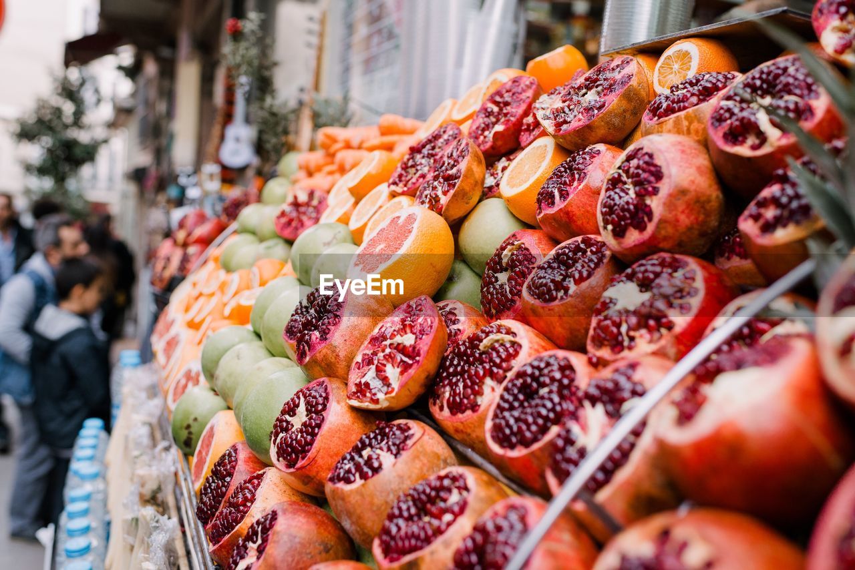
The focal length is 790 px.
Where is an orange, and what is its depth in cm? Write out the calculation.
Pixel: (407, 253)
Edge pixels: (348, 274), (451, 231)
Size in the image = √((451 − 348)² + (274 − 231)²) = 112 px
Physical size ≈ 9.3 cm
Depth = focal length × physical size ÷ size in the image = 790 × 9.3 ÷ 112 = 65.6 cm
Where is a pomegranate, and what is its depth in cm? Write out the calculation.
Pixel: (629, 460)
Edge pixels: (607, 538), (619, 360)
Size in the image = √((619 − 607)² + (538 − 360)²) = 178 px
Physical size ≈ 9.6 cm
Depth = focal length × physical size ÷ size in the image = 790 × 9.6 ÷ 178 = 42.6 cm
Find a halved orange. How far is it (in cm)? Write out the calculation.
Pixel: (530, 177)
Edge pixels: (511, 212), (550, 137)
Size in the image = √((550 − 511)² + (212 − 137)²) = 85 px
Physical size ≈ 7.0 cm
Depth = focal length × physical size ÷ size in the image = 790 × 7.0 ÷ 85 = 65.1 cm
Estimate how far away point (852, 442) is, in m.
0.371
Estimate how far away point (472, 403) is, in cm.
53.4
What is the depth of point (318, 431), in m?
0.583
